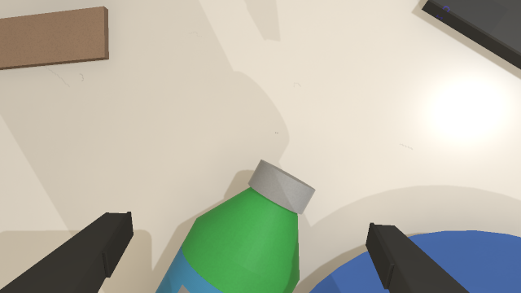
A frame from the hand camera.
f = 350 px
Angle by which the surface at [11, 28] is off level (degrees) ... 0
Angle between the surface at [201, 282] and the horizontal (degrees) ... 18
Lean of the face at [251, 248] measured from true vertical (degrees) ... 59
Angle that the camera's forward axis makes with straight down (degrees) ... 9
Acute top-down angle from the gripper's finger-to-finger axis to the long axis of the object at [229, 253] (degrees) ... 63
